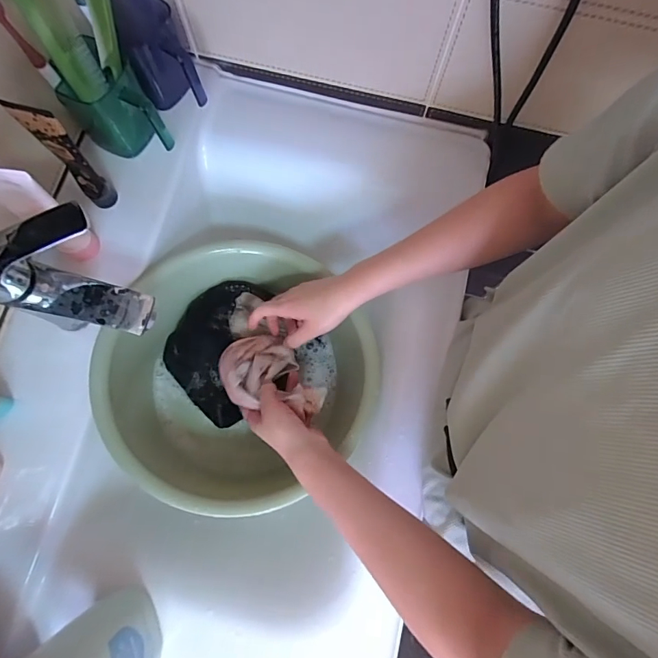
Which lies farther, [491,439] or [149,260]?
[149,260]

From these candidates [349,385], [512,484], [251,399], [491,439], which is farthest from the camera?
[349,385]

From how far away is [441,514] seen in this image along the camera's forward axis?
0.417 metres

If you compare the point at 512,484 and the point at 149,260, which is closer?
the point at 512,484

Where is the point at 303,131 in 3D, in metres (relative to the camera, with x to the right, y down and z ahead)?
(-0.033, -0.259, 0.555)

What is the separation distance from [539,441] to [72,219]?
384 millimetres

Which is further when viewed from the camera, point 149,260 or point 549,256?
point 149,260

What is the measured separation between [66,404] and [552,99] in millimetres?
646

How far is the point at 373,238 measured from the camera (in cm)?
57.7

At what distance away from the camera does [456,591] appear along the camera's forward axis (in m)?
0.314

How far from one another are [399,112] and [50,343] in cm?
51.0

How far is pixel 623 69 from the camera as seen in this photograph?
420 mm

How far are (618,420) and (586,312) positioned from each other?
0.203 feet

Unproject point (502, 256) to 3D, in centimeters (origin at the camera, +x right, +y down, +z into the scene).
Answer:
(17.4, -7.3, 42.3)

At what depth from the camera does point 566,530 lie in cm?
22.0

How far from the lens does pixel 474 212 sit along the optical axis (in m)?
0.407

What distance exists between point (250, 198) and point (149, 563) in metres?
0.459

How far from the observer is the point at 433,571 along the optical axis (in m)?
0.329

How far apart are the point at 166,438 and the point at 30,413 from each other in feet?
0.495

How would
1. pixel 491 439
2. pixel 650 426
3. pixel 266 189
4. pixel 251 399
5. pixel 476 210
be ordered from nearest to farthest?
1. pixel 650 426
2. pixel 491 439
3. pixel 476 210
4. pixel 251 399
5. pixel 266 189

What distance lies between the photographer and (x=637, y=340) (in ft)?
0.681

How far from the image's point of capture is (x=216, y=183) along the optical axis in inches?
22.19

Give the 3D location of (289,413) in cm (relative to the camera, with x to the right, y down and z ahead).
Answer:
(-4.0, 8.7, 43.2)
